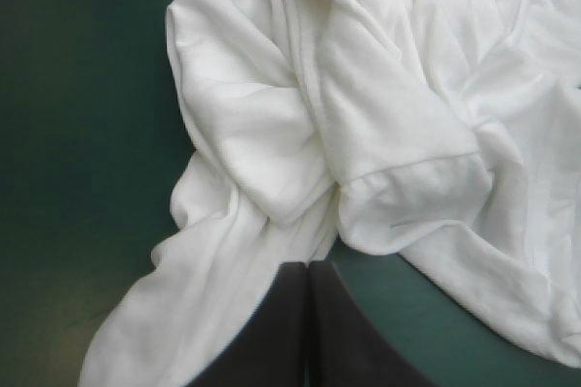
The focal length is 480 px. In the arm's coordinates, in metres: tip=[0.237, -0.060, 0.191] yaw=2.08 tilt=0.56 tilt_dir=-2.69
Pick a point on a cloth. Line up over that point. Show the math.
Cloth: pixel (395, 105)
Where the gripper would land: (302, 282)
Error right in the image ≈ 0.041 m
Error up in the image ≈ 0.074 m
Image right, in the arm's axes = (cos(yaw), sin(yaw)) = (cos(2.08), sin(2.08)) = (-0.487, 0.873)
Image up, in the arm's axes = (-sin(yaw), cos(yaw)) = (-0.873, -0.487)
Move = error right × image right + error up × image up = 0.041 × (-0.487, 0.873) + 0.074 × (-0.873, -0.487) = (-0.085, 0.000) m
Target = tip + move = (0.237, -0.060) + (-0.085, 0.000) = (0.152, -0.060) m
Distance to move = √((-0.085)² + 0.000²) = 0.085 m
Lined up to begin with (within 0.02 m)? 0.085 ≥ 0.02, so no
